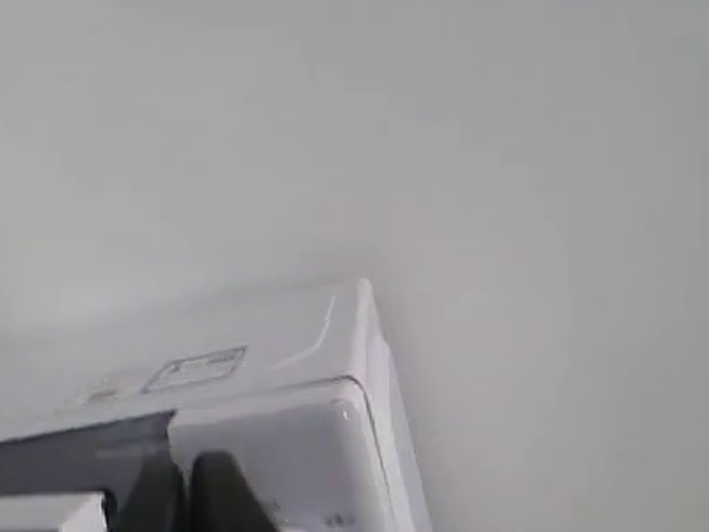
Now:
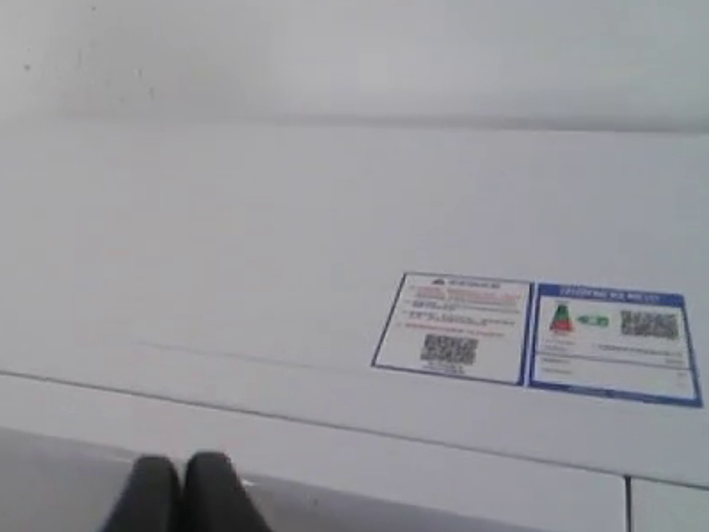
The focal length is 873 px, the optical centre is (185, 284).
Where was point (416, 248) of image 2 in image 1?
[110, 368]
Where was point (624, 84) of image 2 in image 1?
[257, 268]
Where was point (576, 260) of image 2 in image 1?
[200, 348]
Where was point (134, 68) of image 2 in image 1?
out of view
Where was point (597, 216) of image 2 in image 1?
[225, 331]
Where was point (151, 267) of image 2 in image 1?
out of view
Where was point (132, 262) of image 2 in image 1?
out of view
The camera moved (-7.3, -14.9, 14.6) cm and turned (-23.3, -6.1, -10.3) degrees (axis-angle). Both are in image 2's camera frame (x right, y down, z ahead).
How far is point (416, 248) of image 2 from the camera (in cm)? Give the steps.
In image 1: (110, 368)
Lens distortion: small
Without the rotation = (110, 368) rotated by (23.3, 6.1, 10.3) degrees = (221, -1)
Shift in y = -1 − 248 = -249 px
Pixels from centre = -1 − 284 = -285 px
Depth = (focal length × move down − pixels from centre × move ahead) / shift = (873 × (-14.9) − (-285) × 14.6) / (-249) = (-13007.7 − (-4161)) / (-249) = -8846.7 / (-249) = 35.5 cm
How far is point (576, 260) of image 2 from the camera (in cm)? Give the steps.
In image 1: (200, 348)
Lens distortion: small
Without the rotation = (200, 348) rotated by (23.3, 6.1, 10.3) degrees = (319, -7)
Shift in y = -7 − 260 = -267 px
Pixels from centre = -7 − 284 = -291 px
Depth = (focal length × move down − pixels from centre × move ahead) / shift = (873 × (-14.9) − (-291) × 14.6) / (-267) = (-13007.7 − (-4248.6)) / (-267) = -8759.1 / (-267) = 32.8 cm
